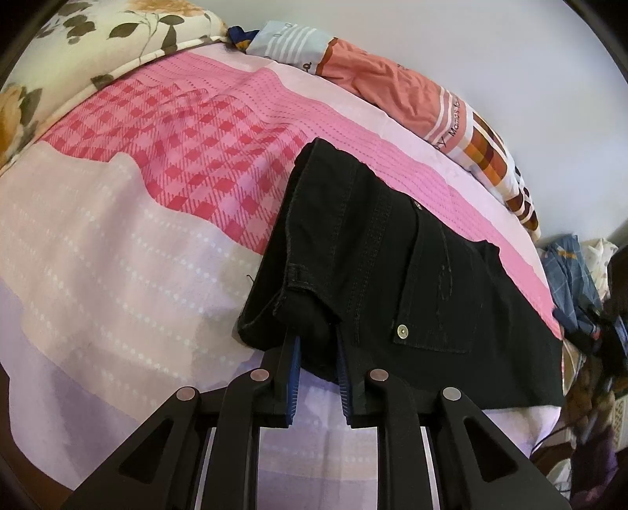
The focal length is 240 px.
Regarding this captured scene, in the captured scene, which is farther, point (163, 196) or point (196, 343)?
point (163, 196)

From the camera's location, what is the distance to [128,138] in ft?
0.422

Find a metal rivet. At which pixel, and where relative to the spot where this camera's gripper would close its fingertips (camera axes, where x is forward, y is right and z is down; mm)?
[400, 332], offset (21, 58, 10)

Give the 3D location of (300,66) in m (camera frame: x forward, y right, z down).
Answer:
(0.360, -0.029, -0.395)

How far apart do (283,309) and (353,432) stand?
0.097 meters

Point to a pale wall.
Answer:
(510,59)

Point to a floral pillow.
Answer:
(79, 42)

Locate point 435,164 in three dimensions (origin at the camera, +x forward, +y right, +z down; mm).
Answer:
(396, 233, -194)

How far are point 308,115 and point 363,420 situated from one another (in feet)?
1.072

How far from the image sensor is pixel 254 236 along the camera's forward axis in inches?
6.47

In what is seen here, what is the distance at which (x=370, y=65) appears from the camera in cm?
35.7

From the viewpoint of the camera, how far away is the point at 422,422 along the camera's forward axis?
0.064m

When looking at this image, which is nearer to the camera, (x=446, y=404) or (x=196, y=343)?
(x=446, y=404)

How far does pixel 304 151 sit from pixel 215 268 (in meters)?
0.100

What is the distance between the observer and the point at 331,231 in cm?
14.5

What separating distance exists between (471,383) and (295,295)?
189 millimetres

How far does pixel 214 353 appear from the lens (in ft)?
0.387

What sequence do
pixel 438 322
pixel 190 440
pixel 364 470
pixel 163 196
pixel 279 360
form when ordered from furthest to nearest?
pixel 438 322
pixel 163 196
pixel 364 470
pixel 279 360
pixel 190 440

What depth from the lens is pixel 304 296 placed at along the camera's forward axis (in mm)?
111

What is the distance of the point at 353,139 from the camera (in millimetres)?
293

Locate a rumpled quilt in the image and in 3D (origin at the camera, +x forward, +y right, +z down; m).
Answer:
(397,93), at (0.388, 0.171, -0.356)
